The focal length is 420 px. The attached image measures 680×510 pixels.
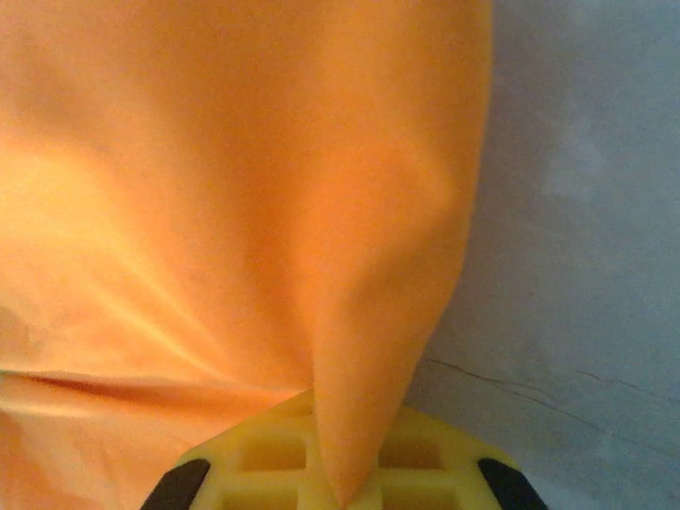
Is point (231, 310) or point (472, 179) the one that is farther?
point (231, 310)

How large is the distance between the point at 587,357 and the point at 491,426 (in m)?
0.025

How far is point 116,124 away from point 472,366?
0.315 feet

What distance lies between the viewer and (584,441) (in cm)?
7.4

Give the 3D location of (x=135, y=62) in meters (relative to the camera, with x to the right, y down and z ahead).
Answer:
(-0.043, -0.042, 0.090)

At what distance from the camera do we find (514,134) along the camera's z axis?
2.55 inches

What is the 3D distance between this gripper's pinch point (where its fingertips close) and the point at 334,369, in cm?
1.9

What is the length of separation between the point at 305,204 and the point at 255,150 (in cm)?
1.5

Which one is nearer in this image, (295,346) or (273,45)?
(273,45)

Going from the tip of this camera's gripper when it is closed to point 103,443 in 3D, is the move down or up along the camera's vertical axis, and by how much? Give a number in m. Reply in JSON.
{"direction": "down", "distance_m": 0.030}

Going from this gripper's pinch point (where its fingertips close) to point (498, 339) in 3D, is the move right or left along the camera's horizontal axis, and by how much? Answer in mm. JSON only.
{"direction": "right", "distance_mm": 29}

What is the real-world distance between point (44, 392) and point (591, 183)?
0.584 ft

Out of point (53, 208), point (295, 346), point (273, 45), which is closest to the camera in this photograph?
point (273, 45)

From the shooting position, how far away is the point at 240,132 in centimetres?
8.6

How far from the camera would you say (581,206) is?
0.206 feet

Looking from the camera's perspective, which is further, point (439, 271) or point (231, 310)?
point (231, 310)

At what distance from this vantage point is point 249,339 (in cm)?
10.1

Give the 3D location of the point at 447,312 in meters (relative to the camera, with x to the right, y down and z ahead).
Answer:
(0.022, 0.011, 0.082)

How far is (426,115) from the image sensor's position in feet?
0.225

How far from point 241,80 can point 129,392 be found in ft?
0.332

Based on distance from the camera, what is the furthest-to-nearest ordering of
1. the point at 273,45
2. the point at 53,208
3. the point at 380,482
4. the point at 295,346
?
the point at 53,208 > the point at 295,346 > the point at 273,45 > the point at 380,482

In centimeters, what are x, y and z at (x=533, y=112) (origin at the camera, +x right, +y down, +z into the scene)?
(3.0, -2.2, 6.2)

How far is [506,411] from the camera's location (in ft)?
0.267

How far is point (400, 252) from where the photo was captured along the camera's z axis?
0.075 metres

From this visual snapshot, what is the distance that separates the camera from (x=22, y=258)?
133 mm

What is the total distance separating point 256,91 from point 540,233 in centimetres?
5.9

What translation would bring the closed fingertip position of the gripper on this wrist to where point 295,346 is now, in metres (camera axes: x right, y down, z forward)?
(-0.011, -0.014, 0.005)
